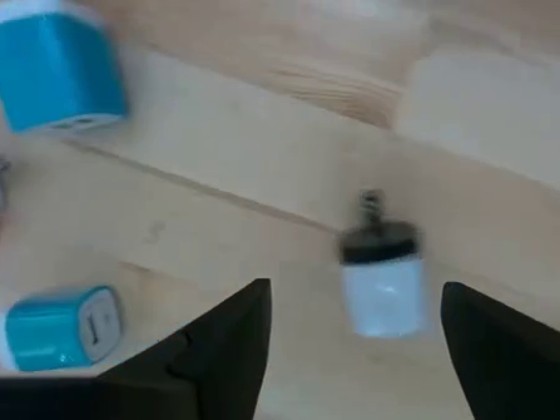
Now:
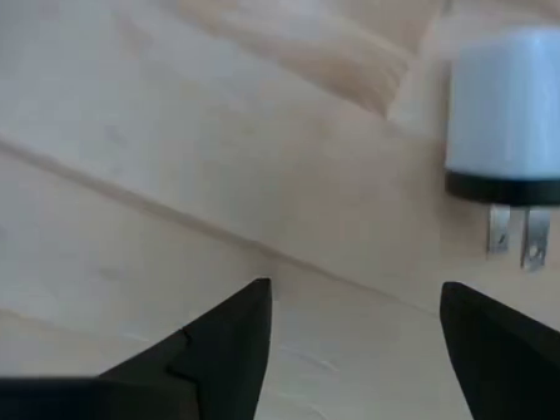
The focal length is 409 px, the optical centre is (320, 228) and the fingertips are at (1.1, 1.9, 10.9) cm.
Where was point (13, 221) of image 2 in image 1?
[168, 218]
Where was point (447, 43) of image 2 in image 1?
[430, 77]
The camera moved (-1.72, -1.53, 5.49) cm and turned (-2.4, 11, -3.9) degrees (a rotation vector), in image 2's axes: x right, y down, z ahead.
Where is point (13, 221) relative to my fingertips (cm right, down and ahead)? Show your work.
Match in image 1: (168, 218)
Lens distortion: small
With the camera's turn undone = (168, 218) rotated by (2.4, -11, 3.9) degrees = (72, 185)
Shift in x = 72 - 13 = 59 px
Pixels from centre = 72 - 320 = -248 px
Depth = (focal length * move right - pixels from centre * move ahead) / shift = (409 * (-1.72) - (-248) * 5.49) / 59 = (-703.48 - (-1361.52)) / 59 = 658.04 / 59 = 11.2 cm
Right of the camera = (x - centre x) * depth / focal length = (13 - 320) * 11.2 / 409 = -8.4 cm
Down from the camera = (y - centre y) * depth / focal length = (221 - 228) * 11.2 / 409 = -0.2 cm
Offset = (right, down, depth) - fingertips = (-8.4, -0.2, 11.2) - (1.1, 1.9, 10.9) = (-9.5, -2.1, 0.3) cm
Between the fingers? no
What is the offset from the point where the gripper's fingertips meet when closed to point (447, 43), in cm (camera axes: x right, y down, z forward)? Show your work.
Match in image 1: (430, 77)
Lens distortion: small
With the camera's turn undone = (430, 77) rotated by (2.4, -11, 3.9) degrees = (360, 68)
Shift in x = 360 - 447 = -87 px
Pixels from centre = 360 - 320 = 40 px
Depth = (focal length * move right - pixels from centre * move ahead) / shift = (409 * (-1.72) - 40 * 5.49) / (-87) = (-703.48 - 219.6) / (-87) = -923.08 / (-87) = 10.6 cm
Right of the camera = (x - centre x) * depth / focal length = (447 - 320) * 10.6 / 409 = 3.3 cm
Down from the camera = (y - centre y) * depth / focal length = (43 - 228) * 10.6 / 409 = -4.8 cm
Offset = (right, down, depth) - fingertips = (3.3, -4.8, 10.6) - (1.1, 1.9, 10.9) = (2.2, -6.7, -0.3) cm
Between the fingers? no
